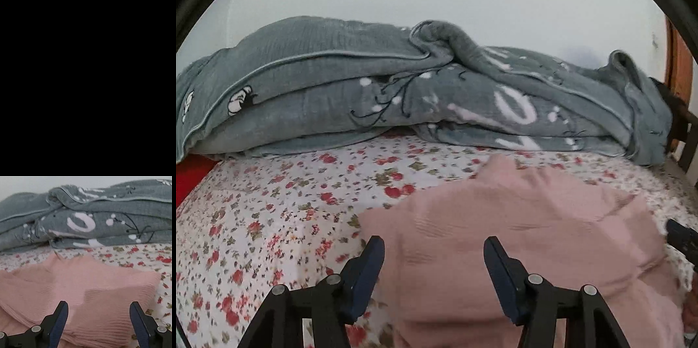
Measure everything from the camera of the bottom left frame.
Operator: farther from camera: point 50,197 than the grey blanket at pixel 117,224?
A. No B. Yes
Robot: B.
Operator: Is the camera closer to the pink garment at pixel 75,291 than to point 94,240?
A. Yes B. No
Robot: A.
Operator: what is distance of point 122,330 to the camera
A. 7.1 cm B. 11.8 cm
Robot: B.
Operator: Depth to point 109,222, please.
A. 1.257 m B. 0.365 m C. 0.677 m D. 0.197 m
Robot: B.
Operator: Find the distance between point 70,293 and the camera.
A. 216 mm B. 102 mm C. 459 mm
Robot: A.
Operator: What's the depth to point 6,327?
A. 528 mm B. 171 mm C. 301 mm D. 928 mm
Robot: B.
